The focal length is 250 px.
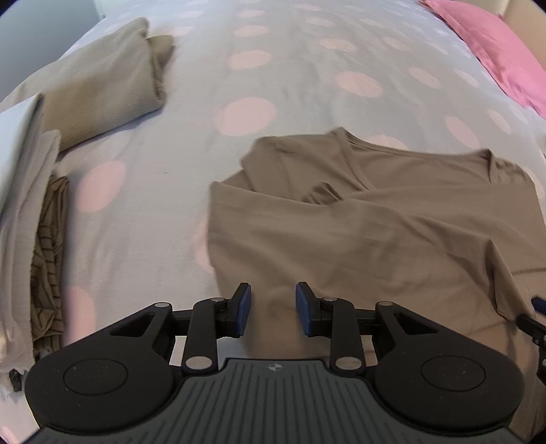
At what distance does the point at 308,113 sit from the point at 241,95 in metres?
0.091

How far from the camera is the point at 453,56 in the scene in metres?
0.447

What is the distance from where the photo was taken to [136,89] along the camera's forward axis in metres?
0.251

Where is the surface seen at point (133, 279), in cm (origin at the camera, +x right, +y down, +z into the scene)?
(-12.4, 4.6, 19.6)

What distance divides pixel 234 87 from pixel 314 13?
17.31 inches

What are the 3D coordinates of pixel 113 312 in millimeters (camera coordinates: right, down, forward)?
(-143, 76, 183)

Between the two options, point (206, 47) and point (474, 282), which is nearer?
point (474, 282)

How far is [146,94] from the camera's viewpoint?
0.255m

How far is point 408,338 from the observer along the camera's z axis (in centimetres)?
6.5

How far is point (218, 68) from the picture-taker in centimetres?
33.1

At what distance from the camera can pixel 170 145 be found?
0.258 meters

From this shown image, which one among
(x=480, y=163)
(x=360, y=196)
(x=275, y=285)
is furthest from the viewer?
(x=480, y=163)

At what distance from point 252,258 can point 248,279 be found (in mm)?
16

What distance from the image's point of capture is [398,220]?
0.654ft

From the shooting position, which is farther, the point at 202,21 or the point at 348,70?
the point at 202,21

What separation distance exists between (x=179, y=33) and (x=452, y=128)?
578 mm

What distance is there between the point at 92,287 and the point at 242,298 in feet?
0.577

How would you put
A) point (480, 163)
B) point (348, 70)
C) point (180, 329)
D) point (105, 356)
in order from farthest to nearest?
point (348, 70) → point (480, 163) → point (180, 329) → point (105, 356)

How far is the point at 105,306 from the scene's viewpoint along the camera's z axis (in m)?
0.184

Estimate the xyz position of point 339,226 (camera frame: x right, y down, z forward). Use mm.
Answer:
(50, 0, 192)

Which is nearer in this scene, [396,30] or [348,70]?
[348,70]

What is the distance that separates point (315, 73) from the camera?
32.8 cm

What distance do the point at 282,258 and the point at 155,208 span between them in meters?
0.133
